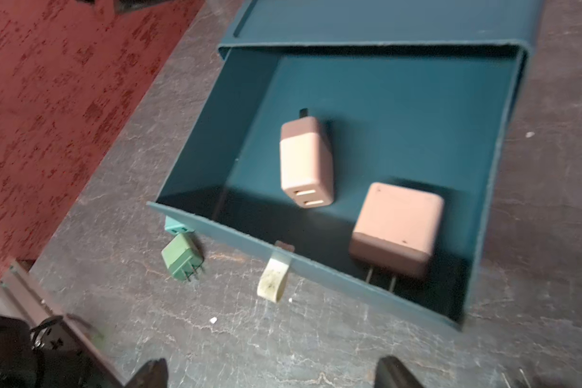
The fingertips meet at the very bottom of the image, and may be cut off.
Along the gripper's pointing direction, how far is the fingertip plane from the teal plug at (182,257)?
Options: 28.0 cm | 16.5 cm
28.0 cm
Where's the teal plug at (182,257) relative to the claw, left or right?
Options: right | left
left
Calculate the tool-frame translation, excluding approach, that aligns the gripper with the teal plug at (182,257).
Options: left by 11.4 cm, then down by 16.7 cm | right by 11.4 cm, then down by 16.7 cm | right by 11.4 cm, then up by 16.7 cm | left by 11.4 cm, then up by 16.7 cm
left by 11.4 cm, then down by 16.7 cm
